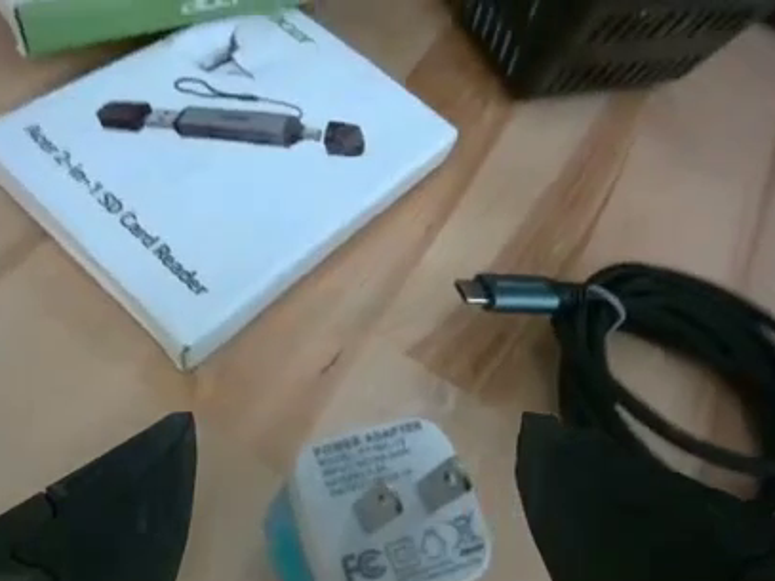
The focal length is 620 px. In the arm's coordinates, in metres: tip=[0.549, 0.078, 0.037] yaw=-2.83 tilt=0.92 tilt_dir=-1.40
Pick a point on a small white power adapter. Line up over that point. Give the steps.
Small white power adapter: at (376, 526)
Spot straight below the gripper: (364, 455)
Gap right in the image ~ 0.002 m
Gap up in the image ~ -0.012 m
Image right, in the arm's axes = (cos(yaw), sin(yaw)) = (cos(-2.83), sin(-2.83)) = (-0.952, -0.307)
Image up, in the arm's axes = (-sin(yaw), cos(yaw)) = (0.307, -0.952)
Move = gap right * image right + gap up * image up = 0.002 * (-0.952, -0.307) + (-0.012) * (0.307, -0.952) = (-0.006, 0.011) m
Target = tip + move = (0.549, 0.078) + (-0.006, 0.011) = (0.543, 0.089) m
Distance to move = sqrt((-0.006)**2 + 0.011**2) = 0.013 m
Lined up before moving (within 0.02 m)? 0.013 < 0.02, so yes
